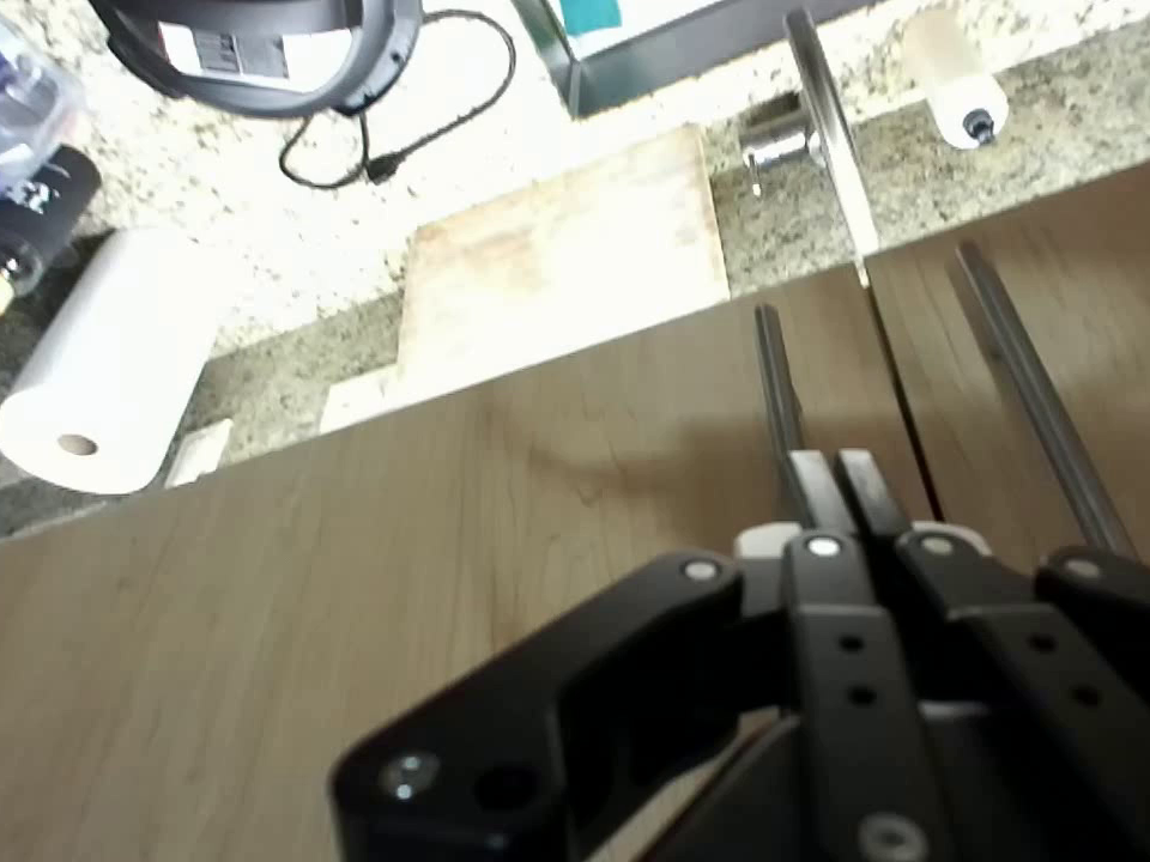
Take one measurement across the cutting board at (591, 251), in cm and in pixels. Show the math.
Real size ≈ 37.9 cm
Edges: (403, 314), (713, 211)
Size in the image = √((713 − 403)² + (314 − 211)²) = 327 px
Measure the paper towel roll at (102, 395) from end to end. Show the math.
Real size ≈ 31.7 cm
Edges: (53, 483), (191, 241)
Size in the image = √((191 − 53)² + (483 − 241)²) = 279 px
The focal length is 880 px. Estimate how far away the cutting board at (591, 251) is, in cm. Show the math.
Depth = focal length × real size / size in the image = 880 × 37.9 / 327 = 102.0 cm
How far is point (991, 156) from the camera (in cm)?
92.2
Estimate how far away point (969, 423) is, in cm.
34.2
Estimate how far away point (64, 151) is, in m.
0.948
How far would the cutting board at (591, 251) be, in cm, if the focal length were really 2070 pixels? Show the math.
Depth = focal length × real size / size in the image = 2070 × 37.9 / 327 = 239.9 cm
